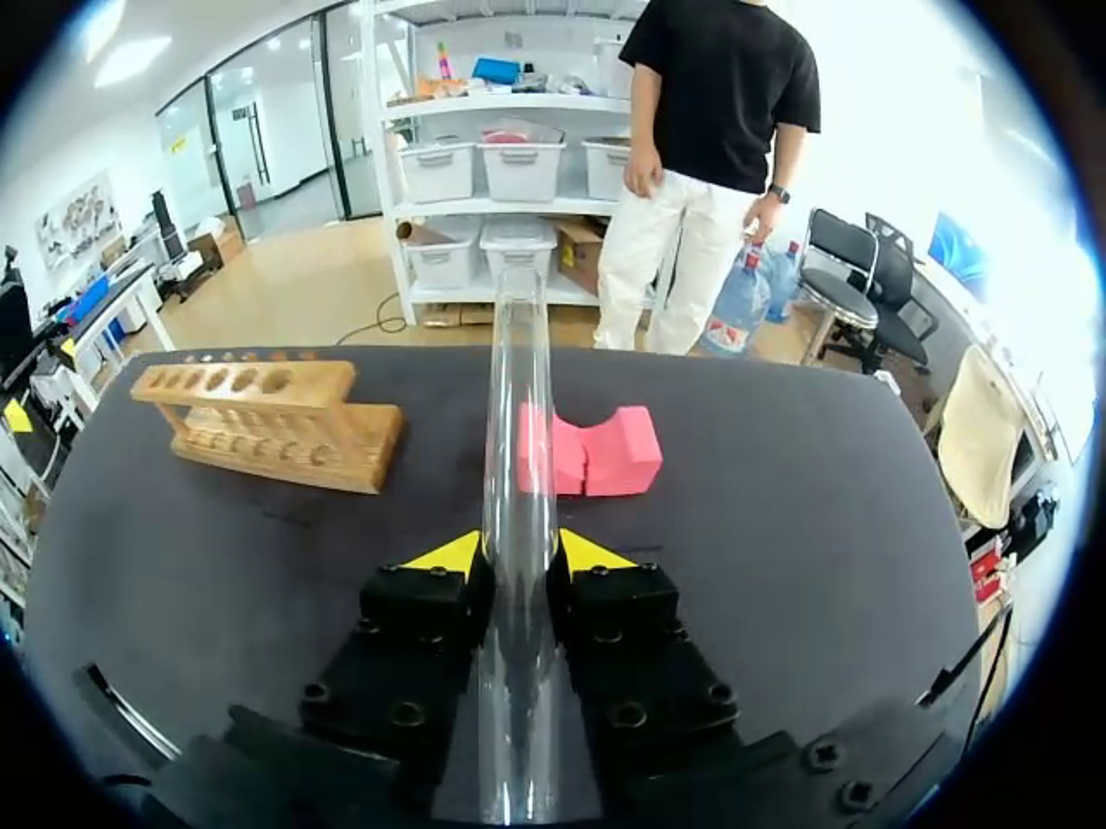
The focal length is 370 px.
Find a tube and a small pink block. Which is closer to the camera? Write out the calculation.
Tube: pixel (521, 672), depth ≈ 7.8 cm
Small pink block: pixel (619, 448), depth ≈ 20.7 cm
Compare the depths: 7.8 < 20.7
Closer: tube
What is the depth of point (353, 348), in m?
0.326
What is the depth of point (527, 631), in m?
0.086
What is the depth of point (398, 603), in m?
0.067
